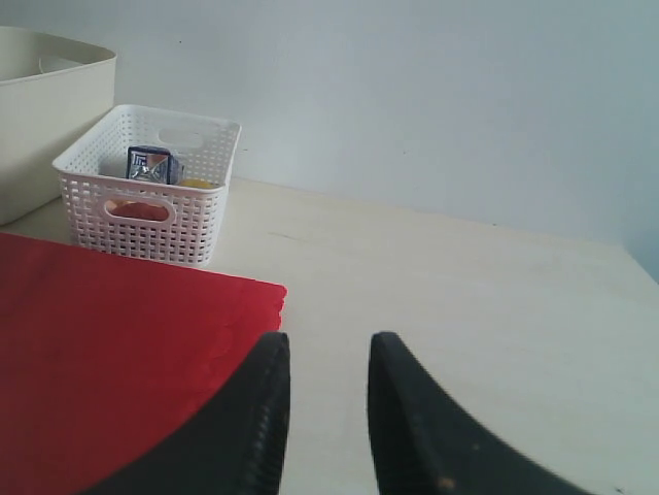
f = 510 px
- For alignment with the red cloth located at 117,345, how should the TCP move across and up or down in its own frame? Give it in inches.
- left: 6.0 inches, down: 5.5 inches
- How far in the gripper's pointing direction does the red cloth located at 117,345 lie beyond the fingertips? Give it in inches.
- 8.8 inches
